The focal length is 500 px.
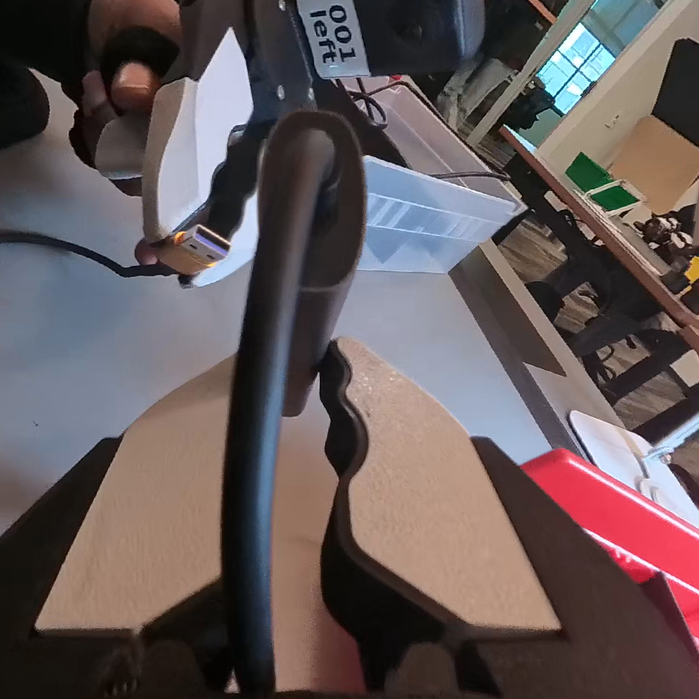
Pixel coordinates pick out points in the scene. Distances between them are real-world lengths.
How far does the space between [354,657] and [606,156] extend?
19.713 feet

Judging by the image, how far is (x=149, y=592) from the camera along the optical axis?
6.2 centimetres

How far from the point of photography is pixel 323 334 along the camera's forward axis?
4.24 inches

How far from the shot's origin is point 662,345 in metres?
1.954

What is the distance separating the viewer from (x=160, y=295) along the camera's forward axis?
0.275 metres

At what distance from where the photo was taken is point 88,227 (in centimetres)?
27.7

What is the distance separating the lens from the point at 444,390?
0.401m

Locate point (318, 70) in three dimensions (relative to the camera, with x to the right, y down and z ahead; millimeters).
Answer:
(-17, -139, 261)

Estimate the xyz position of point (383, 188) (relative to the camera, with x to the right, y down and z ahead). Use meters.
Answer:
(0.020, -0.110, 0.357)

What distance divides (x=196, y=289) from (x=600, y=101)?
18.383 feet

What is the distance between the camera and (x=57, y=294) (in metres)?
0.231

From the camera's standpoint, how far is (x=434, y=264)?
0.546m

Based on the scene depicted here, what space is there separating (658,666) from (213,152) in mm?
179

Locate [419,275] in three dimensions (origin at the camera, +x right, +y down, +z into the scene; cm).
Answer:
(6.8, -7.5, 53.2)

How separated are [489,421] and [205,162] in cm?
31.1

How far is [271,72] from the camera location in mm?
217
